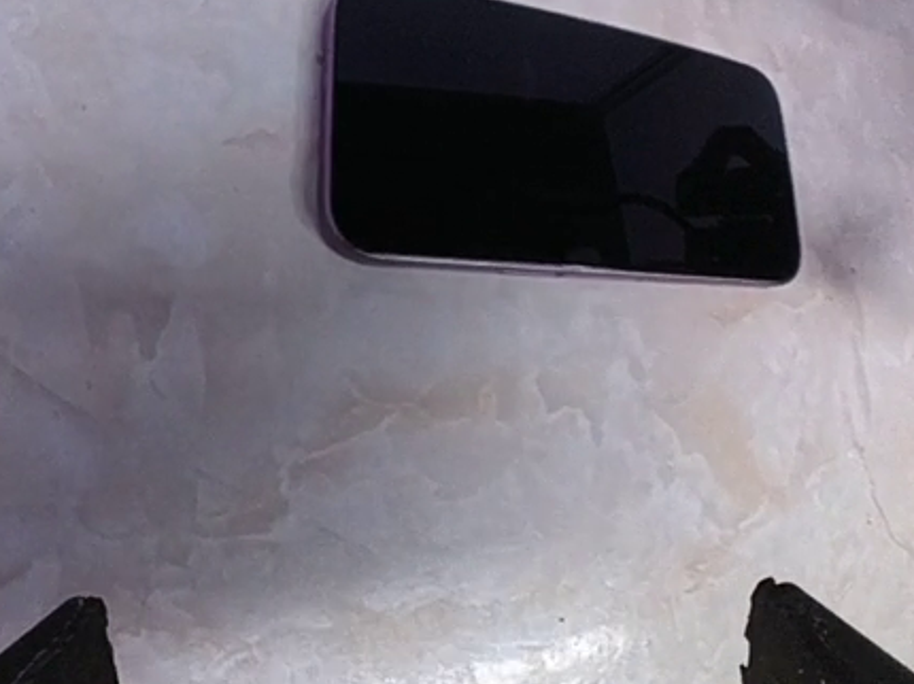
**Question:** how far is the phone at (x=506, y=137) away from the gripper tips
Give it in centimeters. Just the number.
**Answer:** 12.0

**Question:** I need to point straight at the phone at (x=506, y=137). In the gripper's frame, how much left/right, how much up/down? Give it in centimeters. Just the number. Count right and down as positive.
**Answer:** 2.0, -3.7

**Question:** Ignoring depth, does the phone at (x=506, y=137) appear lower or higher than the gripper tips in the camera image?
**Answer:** higher

